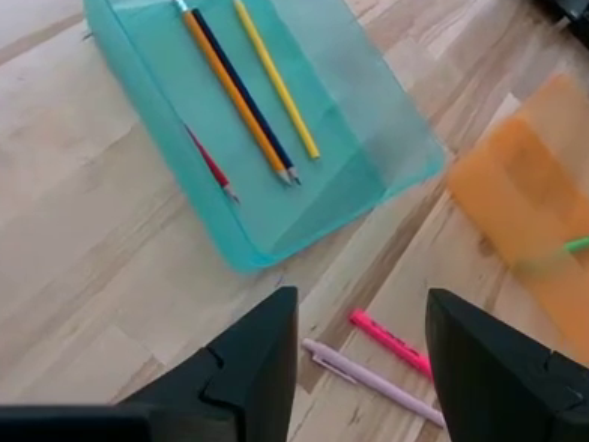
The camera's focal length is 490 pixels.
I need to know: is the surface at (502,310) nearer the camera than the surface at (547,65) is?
Yep.
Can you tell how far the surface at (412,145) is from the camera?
Around 40.7 cm.
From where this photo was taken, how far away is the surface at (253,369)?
Around 6.9 cm.
